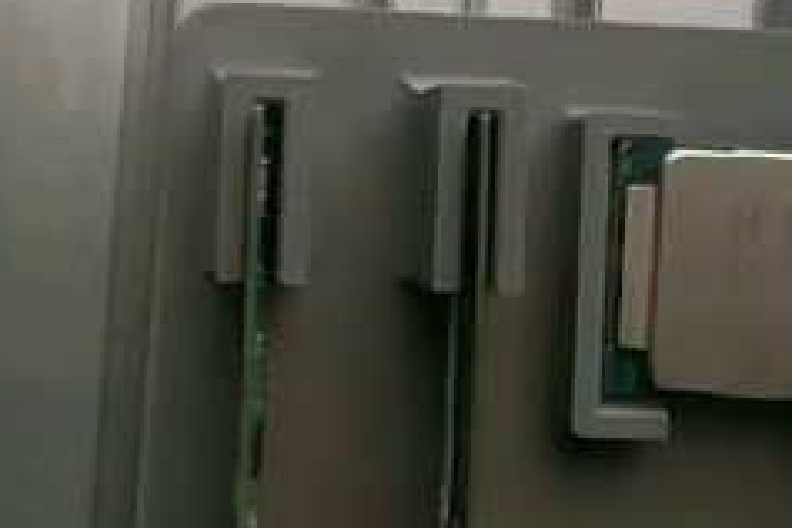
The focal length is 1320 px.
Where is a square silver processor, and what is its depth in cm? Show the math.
Pixel: (760, 232)
Endpoints: (751, 394), (767, 154)
Size in pixels = √((767 − 751)² + (394 − 154)²) = 241 px
Real size ≈ 4.2 cm
Distance = focal length × real size / size in pixels = 1320 × 4.2 / 241 = 23.0 cm
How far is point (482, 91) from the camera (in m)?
0.219
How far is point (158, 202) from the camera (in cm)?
24.4
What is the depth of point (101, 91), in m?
0.245
